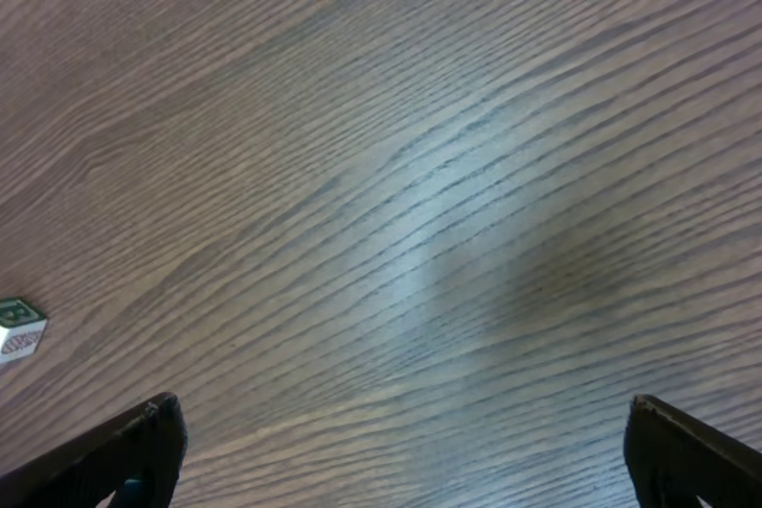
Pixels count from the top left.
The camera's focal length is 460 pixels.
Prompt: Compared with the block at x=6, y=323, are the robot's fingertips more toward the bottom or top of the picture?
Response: bottom

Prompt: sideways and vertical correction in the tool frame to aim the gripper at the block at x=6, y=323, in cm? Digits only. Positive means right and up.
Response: -25.8, -9.3

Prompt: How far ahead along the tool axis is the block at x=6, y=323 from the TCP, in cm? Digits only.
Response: 17.4

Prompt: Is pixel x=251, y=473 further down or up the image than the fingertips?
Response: down

